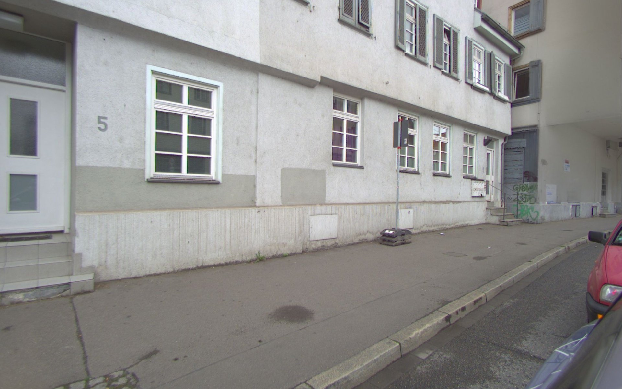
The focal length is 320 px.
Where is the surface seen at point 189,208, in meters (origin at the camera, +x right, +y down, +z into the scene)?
(-1.89, 0.28, 5.16)

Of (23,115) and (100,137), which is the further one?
(23,115)

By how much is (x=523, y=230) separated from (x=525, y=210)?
385cm

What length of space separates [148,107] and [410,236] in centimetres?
627

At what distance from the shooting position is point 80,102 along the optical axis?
14.2 feet

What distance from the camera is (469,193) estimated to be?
1170cm

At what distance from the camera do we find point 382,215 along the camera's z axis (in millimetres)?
8315

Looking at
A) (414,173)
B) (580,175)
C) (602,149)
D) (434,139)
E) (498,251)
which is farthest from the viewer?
(602,149)

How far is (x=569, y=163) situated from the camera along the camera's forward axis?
1428 centimetres

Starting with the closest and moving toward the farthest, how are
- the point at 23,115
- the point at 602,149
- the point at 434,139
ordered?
the point at 23,115 < the point at 434,139 < the point at 602,149

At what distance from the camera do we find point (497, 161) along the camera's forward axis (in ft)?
44.6

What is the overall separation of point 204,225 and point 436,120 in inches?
323

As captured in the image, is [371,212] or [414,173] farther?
[414,173]

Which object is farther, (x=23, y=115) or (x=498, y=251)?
(x=498, y=251)

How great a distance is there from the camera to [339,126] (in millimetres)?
7928

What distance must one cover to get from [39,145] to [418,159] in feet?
29.1

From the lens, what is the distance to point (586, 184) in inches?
593

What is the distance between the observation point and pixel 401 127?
25.8 ft

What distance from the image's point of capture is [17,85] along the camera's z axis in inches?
182

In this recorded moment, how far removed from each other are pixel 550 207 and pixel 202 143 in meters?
14.4

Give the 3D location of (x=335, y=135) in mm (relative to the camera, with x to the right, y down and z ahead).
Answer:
(695, -1291, 7874)

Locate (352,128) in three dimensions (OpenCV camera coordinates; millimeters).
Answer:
(1176, -1526, 8241)

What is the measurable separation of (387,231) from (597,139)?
14969 millimetres
